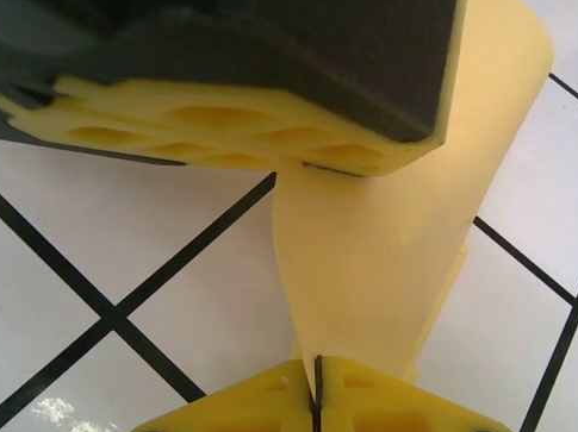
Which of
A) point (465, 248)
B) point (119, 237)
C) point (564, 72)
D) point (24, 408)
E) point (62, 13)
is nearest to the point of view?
point (62, 13)

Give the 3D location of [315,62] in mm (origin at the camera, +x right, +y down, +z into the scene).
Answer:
(2, -11, 34)

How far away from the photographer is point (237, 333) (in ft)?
0.390

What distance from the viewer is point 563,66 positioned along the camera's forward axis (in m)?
0.214

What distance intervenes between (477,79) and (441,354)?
0.264 ft

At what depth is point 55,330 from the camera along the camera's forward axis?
109 mm

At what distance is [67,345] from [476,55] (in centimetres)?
13.5

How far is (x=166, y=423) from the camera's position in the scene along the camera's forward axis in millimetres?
68

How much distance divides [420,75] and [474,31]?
0.111 m

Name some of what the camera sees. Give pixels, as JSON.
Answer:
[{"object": "paper", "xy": [379, 255]}]

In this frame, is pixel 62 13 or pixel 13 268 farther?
pixel 13 268

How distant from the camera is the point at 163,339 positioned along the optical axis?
114 millimetres

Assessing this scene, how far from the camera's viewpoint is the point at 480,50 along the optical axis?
13.9cm

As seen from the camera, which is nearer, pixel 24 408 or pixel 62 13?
pixel 62 13

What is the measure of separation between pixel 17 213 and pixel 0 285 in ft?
0.061

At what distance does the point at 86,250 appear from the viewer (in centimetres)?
11.9

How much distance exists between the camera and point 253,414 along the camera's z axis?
70 mm

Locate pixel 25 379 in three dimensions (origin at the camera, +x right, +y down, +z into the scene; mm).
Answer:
(-57, 35, 103)
